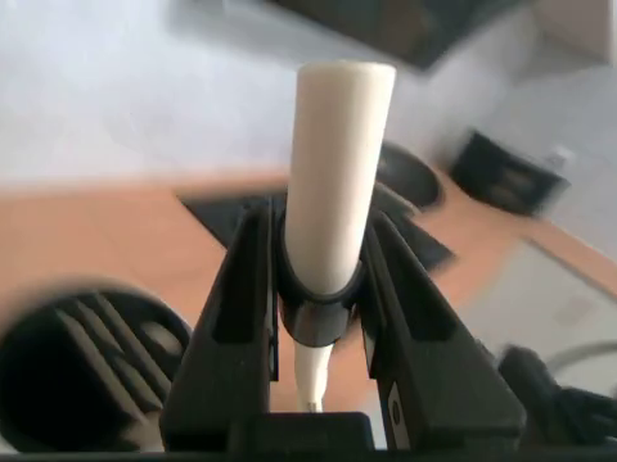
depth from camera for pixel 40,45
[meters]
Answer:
Approximately 0.569 meters.
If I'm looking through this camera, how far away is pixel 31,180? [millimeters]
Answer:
Depth: 686 millimeters.
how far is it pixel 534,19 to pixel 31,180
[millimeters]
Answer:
Roughly 1705 millimeters.
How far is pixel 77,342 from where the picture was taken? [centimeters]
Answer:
It's 28.3 centimeters away.
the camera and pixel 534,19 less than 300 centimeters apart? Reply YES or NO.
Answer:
YES
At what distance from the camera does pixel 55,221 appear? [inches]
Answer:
I'd estimate 25.7 inches.
